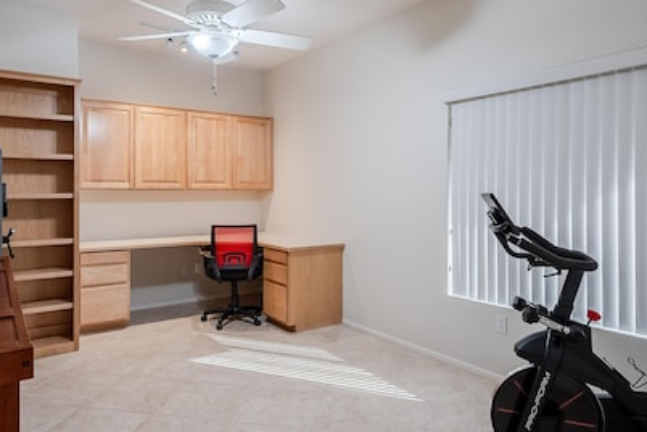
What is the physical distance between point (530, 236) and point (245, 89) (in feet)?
14.4

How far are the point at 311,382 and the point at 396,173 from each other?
5.85ft

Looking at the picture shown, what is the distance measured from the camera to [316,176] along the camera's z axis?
16.1ft

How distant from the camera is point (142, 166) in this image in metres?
4.70

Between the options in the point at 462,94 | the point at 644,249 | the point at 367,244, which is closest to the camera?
the point at 644,249

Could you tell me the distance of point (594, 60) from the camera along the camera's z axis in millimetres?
2615

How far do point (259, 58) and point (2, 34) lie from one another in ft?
7.95

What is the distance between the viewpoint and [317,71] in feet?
15.8

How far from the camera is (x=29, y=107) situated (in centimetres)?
371

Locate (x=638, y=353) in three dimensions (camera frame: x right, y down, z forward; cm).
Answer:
(165, 71, 255)

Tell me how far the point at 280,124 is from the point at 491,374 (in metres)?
3.47

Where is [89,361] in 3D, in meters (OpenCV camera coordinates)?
(-1.75, 1.07, 3.51)

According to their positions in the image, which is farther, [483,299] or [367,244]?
[367,244]

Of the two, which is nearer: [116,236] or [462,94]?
[462,94]

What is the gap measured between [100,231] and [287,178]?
2.07 meters

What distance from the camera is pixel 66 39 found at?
3.87 m

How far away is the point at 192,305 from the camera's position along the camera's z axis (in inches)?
207

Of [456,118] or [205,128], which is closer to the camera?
[456,118]

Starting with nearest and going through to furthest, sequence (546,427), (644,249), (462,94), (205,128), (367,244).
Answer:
1. (546,427)
2. (644,249)
3. (462,94)
4. (367,244)
5. (205,128)

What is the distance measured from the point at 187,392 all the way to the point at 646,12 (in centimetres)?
338

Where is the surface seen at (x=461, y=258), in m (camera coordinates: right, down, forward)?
(1.00, 0.30, 3.47)

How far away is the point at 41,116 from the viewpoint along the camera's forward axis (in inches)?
139

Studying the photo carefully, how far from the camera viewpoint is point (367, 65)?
165 inches
